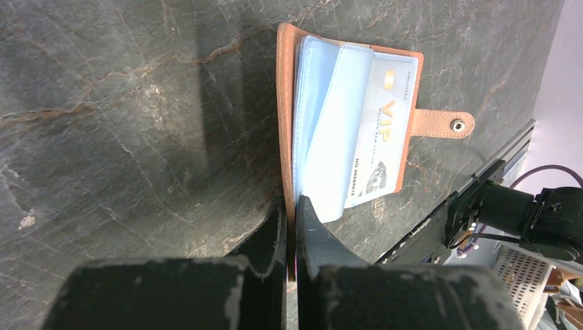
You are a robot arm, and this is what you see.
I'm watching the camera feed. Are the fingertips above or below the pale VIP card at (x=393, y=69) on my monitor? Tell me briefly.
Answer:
The fingertips appear below the pale VIP card at (x=393, y=69) in the image.
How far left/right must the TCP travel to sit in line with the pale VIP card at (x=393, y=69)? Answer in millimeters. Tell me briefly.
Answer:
64mm right.
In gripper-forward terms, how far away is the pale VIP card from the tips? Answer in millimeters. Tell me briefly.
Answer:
86mm more.
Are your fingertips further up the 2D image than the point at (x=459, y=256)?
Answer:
Yes.
